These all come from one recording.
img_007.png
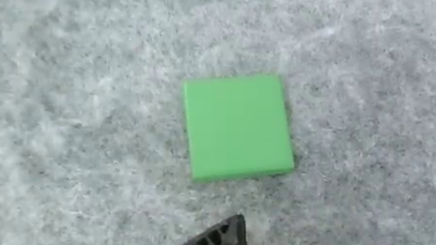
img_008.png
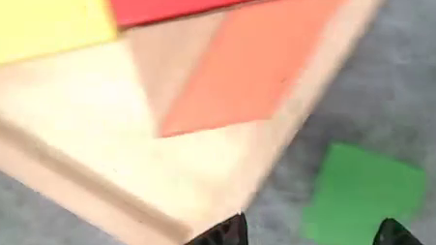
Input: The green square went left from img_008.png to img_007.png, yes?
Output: yes
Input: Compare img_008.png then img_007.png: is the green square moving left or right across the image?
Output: left
